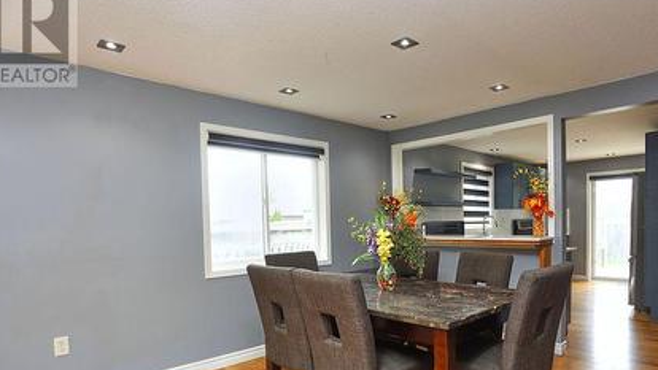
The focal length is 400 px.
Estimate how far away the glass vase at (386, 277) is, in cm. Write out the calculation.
Edges: (387, 261), (386, 291)
True size ≈ 20.6 cm
Size in the image = √((387 - 386)² + (291 - 261)²) = 30 px
Depth = focal length × true size / size in the image = 400 × 20.6 / 30 = 274.7 cm
